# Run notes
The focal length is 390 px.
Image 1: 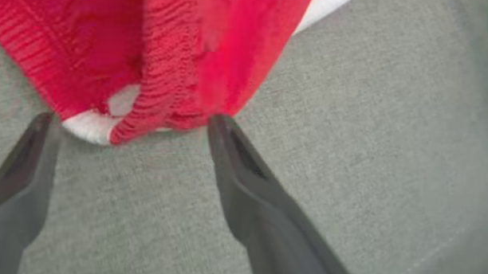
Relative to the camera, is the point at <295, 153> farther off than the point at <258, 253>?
Yes

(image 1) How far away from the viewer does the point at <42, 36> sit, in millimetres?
121

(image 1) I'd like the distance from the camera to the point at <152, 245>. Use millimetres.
141

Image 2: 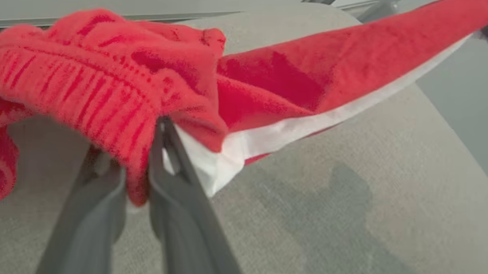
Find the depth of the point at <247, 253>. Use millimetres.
285

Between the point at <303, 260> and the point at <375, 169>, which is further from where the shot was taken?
point at <375, 169>

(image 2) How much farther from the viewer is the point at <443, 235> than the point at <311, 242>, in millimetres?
134

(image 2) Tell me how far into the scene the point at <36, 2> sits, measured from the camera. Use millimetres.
529

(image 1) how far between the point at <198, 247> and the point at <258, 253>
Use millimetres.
77

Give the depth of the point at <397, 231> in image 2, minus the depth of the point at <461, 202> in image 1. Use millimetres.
161

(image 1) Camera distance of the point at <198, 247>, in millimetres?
151

